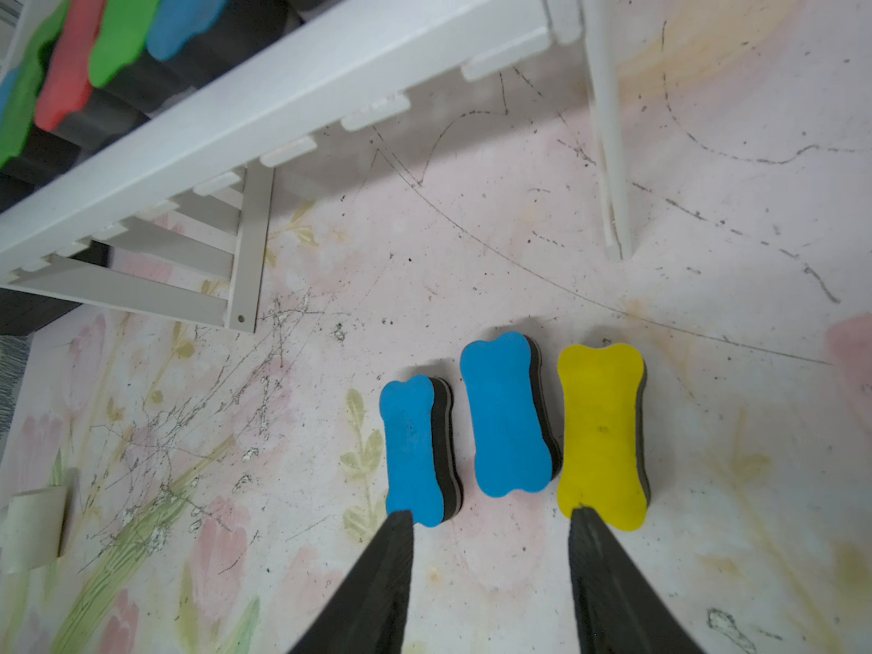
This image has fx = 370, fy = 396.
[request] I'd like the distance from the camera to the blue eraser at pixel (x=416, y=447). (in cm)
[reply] That's 19.3 cm.
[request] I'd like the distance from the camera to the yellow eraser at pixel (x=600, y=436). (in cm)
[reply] That's 15.6 cm.
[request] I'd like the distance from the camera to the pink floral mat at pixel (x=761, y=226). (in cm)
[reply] That's 16.6 cm.
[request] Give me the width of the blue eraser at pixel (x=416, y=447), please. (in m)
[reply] Close to 0.035 m.
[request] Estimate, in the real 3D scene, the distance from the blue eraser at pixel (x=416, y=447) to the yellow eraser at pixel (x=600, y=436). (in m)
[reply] Estimated: 0.094 m.
